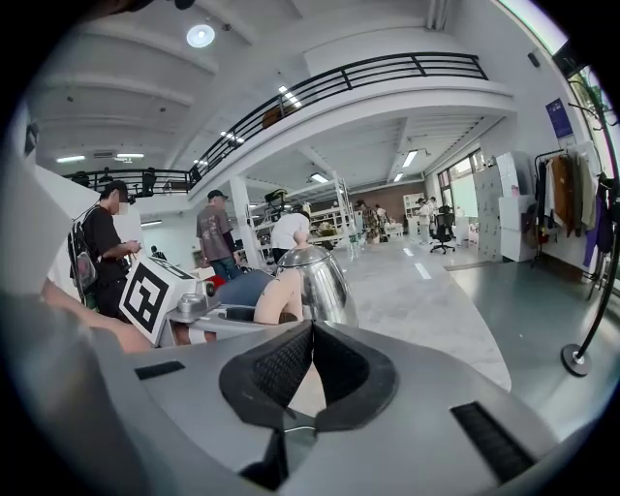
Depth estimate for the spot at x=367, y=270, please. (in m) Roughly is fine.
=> Around 0.67 meters
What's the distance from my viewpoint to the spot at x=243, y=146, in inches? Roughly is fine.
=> Around 90 inches
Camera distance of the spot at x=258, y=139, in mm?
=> Around 2142 millimeters
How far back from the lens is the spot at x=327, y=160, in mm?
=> Around 3451 millimeters
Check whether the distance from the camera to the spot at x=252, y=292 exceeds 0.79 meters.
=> No
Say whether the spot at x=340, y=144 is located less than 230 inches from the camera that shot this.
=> Yes
